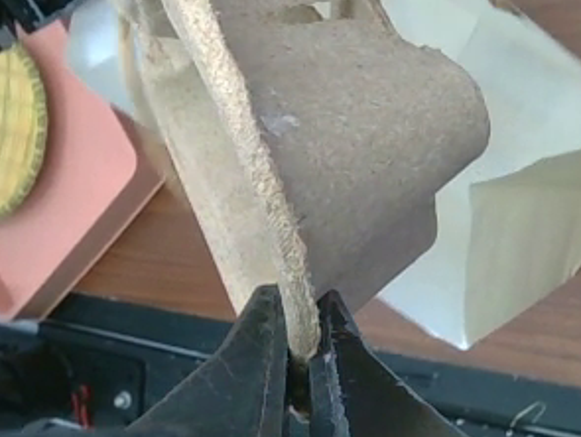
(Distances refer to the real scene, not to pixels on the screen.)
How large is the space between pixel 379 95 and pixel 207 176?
1.96 inches

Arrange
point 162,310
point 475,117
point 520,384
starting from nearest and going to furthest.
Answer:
1. point 475,117
2. point 520,384
3. point 162,310

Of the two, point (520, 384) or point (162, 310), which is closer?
point (520, 384)

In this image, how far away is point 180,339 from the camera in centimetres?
65.5

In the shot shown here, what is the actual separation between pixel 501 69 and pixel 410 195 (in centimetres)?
20.1

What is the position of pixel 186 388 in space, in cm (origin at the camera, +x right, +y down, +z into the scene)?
(-1.3, 2.1, 9.5)

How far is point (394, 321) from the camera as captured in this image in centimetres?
55.9

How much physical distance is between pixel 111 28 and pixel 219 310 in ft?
1.14

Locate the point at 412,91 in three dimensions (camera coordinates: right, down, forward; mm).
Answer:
(23, -24, 145)

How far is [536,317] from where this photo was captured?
1.672 ft

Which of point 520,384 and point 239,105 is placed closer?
point 239,105

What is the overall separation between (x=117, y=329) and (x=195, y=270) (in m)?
0.10

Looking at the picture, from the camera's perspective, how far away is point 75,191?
2.239 feet

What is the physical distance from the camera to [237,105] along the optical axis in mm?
109

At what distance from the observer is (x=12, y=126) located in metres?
0.70

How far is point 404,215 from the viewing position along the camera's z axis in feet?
0.47

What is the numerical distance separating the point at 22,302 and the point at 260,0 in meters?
0.62

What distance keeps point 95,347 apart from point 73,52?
1.332ft

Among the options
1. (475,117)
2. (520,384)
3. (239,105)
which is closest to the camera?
(239,105)

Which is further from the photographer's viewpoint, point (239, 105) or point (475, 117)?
point (475, 117)

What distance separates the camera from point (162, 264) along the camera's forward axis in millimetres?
660

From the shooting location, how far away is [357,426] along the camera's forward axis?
3.23 inches

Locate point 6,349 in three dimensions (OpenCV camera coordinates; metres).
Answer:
(-0.253, 0.117, 0.696)
